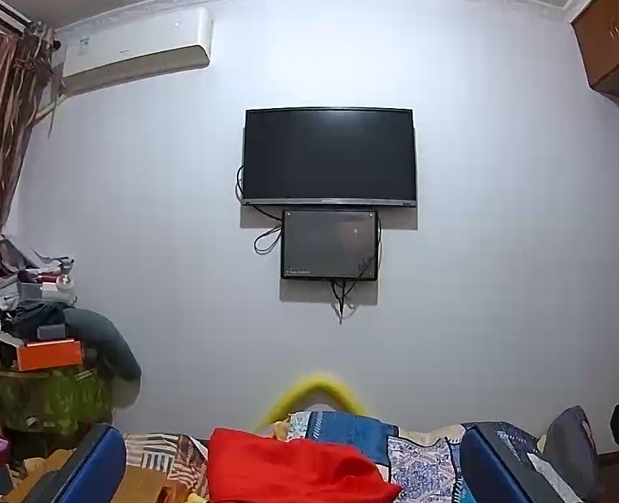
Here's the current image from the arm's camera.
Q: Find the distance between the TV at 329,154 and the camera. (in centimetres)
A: 169.6 cm.
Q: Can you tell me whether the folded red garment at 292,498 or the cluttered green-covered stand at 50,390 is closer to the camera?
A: The folded red garment.
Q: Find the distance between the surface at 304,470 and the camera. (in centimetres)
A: 48.7 cm.
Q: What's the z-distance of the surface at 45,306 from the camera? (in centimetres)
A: 140.1 cm.
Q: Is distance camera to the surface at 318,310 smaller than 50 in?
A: No.
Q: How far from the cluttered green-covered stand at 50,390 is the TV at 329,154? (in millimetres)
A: 1525 mm.
